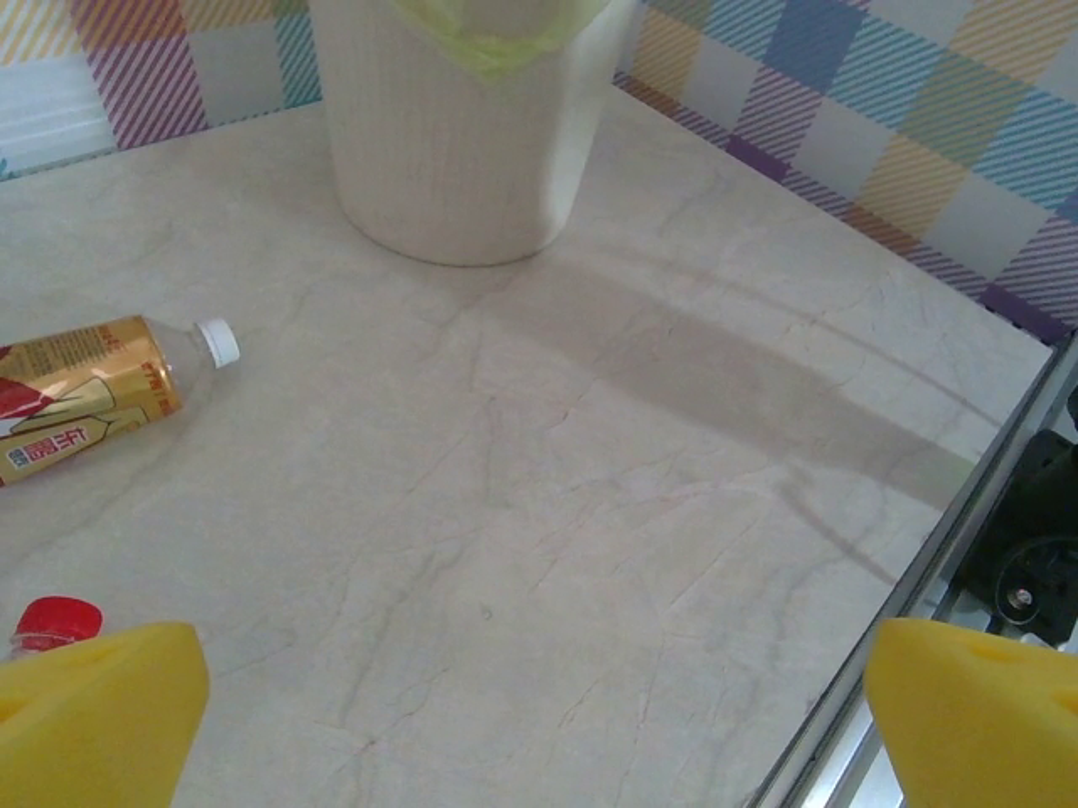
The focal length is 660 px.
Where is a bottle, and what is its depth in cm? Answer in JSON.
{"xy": [80, 388], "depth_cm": 36.2}
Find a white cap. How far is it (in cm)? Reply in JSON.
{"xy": [223, 344], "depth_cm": 41.9}
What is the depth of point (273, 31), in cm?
64.9
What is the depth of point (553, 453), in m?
0.456
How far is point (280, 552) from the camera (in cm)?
38.0
